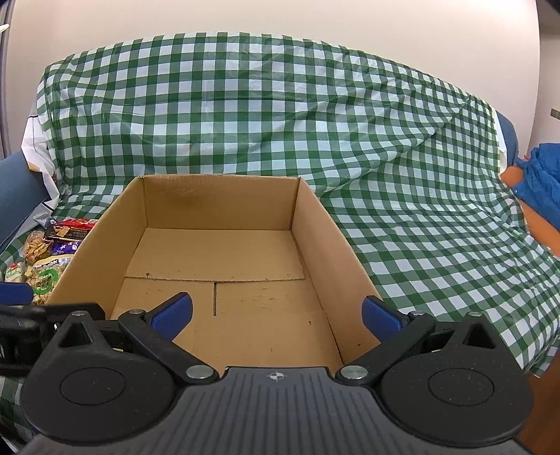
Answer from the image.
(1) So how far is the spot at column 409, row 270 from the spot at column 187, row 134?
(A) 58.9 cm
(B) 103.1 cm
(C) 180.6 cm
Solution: A
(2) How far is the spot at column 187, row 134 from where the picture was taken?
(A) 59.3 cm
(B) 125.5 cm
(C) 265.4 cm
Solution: A
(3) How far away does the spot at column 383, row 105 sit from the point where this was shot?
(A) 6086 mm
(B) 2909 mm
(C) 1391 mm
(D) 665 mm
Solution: D
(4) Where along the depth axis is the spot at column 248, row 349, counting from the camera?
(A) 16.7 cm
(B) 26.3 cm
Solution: B
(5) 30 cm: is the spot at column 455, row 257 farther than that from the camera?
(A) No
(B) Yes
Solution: B
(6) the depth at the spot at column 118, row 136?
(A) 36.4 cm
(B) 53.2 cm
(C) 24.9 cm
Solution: B
